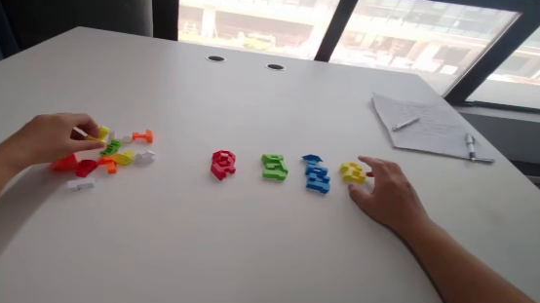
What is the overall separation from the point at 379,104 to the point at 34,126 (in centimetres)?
81.1

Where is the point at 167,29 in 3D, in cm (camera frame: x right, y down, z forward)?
(-52.9, -81.6, 154.3)

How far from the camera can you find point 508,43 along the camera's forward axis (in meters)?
1.764

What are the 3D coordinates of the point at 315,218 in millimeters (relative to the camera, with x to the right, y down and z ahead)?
(62, 129, 444)

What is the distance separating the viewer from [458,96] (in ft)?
6.443

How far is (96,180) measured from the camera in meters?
0.421

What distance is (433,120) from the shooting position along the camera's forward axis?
0.874 meters

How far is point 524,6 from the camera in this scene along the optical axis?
63.09 inches

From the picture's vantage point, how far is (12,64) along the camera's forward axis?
0.680 metres

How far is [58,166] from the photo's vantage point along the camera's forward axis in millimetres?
421

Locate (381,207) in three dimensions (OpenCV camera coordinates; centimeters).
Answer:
(15.8, 11.0, 47.1)

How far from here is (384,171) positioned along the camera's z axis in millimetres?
502

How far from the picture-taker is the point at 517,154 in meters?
1.951
